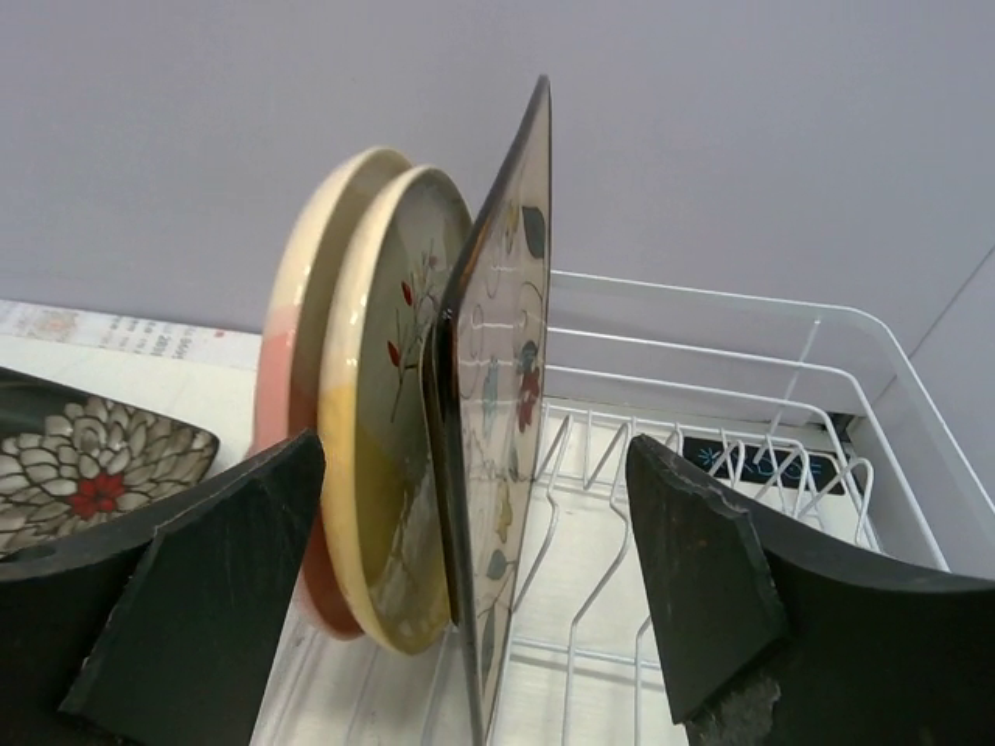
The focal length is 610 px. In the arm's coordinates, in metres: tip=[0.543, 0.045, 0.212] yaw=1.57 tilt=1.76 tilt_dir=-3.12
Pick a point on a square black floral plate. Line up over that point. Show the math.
Square black floral plate: pixel (84, 457)
Where the gripper would land: (472, 449)
Gap right in the picture ≈ -0.211 m
Gap up in the picture ≈ 0.128 m
Picture right, in the arm's axes = (cos(yaw), sin(yaw)) = (cos(1.57), sin(1.57)) = (0.001, 1.000)
Picture up, in the arm's axes = (-sin(yaw), cos(yaw)) = (-1.000, 0.001)
Move = gap right × picture right + gap up × picture up = -0.211 × (0.001, 1.000) + 0.128 × (-1.000, 0.001) = (-0.128, -0.211) m
New position = tip + move = (0.543, 0.045) + (-0.128, -0.211) = (0.415, -0.166) m
Length of the move = √((-0.128)² + (-0.211)²) = 0.247 m
Lined up before the move (within 0.02 m)? 0.247 ≥ 0.02, so no
